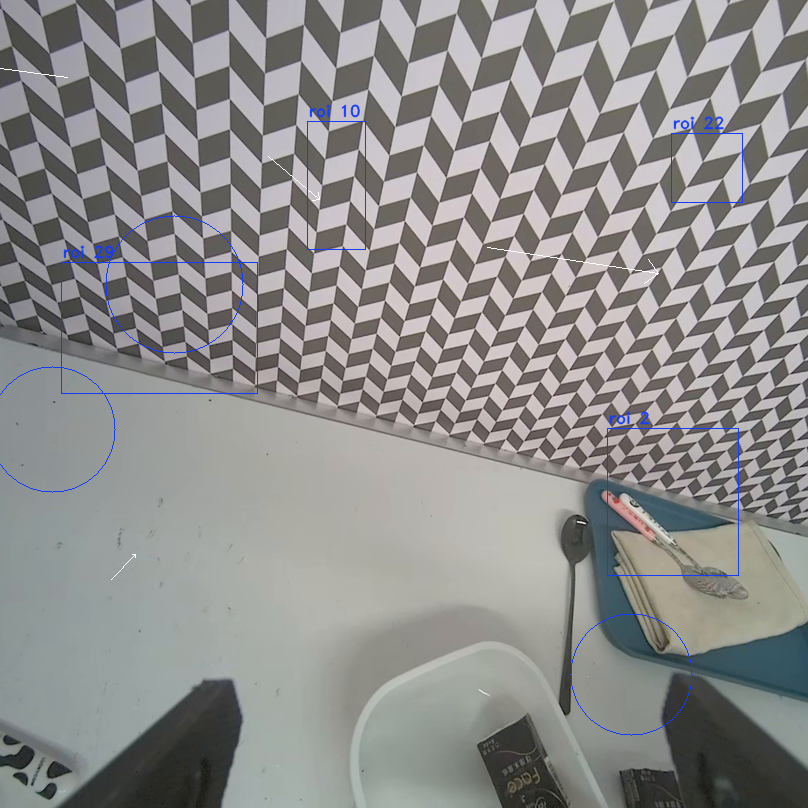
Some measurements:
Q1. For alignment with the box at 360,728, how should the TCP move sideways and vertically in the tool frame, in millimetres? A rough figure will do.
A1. Left by 43 millimeters, down by 231 millimeters.

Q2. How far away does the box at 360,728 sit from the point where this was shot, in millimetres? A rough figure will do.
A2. 313 millimeters.

